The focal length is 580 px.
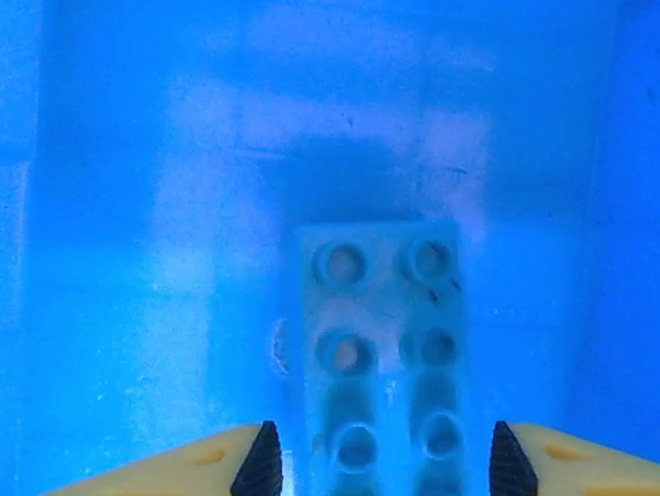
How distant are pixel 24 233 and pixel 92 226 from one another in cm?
1.3

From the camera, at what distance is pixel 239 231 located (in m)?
0.126

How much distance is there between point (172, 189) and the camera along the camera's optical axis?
12.6cm

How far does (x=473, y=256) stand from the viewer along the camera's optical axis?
12.8 cm

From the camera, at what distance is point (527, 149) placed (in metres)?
0.125

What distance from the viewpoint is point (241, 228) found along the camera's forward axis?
12.6 centimetres

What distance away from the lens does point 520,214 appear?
0.126 metres

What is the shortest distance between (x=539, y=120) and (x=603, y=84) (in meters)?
0.016

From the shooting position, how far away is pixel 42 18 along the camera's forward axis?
0.386 ft

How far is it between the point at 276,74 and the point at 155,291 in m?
0.053

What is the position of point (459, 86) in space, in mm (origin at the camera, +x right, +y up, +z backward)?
(28, 35, -123)

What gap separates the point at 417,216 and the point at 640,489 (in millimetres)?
72

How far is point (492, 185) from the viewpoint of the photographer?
12.5 centimetres

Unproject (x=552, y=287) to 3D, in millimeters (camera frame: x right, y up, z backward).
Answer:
(50, -9, -127)

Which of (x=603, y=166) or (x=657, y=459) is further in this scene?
(x=603, y=166)

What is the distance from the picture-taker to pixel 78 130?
0.406ft

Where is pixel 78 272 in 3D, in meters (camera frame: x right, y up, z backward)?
(-0.053, -0.005, -0.128)

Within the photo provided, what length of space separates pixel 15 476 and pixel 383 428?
81 millimetres

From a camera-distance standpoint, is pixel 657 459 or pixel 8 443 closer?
pixel 657 459

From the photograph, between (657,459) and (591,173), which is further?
(591,173)

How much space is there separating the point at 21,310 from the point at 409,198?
0.277 feet
